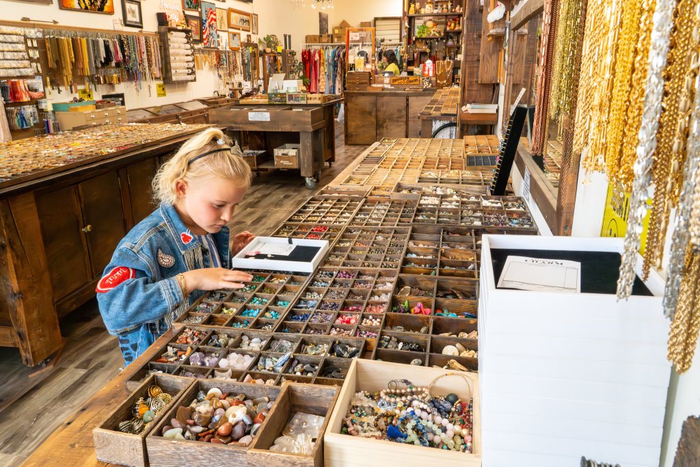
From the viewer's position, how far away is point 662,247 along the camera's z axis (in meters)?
0.67

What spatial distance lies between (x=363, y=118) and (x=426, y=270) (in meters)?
8.48

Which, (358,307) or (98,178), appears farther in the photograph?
(98,178)

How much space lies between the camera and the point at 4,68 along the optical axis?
16.8ft

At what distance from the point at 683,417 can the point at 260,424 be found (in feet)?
2.45

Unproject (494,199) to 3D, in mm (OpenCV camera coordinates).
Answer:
(812, -188, 2799)

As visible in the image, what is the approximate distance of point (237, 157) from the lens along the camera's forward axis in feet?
5.90

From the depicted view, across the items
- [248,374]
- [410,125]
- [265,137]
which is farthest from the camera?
[410,125]

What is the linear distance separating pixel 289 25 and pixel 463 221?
1322 cm

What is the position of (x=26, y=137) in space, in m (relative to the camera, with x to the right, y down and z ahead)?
(-3.65, -1.09, 5.63)

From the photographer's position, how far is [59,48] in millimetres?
6012

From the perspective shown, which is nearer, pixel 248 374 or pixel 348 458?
pixel 348 458

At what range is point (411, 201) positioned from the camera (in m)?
2.88

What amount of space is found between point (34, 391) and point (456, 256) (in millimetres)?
2378

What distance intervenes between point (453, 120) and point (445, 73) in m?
4.74

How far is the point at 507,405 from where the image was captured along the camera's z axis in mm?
840

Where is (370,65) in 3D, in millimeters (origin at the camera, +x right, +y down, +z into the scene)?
(605, -4861, 14469)

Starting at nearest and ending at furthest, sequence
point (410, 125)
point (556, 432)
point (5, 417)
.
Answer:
point (556, 432)
point (5, 417)
point (410, 125)

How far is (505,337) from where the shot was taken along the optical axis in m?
0.81

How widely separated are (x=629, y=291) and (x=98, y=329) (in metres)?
3.44

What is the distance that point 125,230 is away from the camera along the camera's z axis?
3.98 metres

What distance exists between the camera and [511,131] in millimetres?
2654

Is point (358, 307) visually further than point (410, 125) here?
No
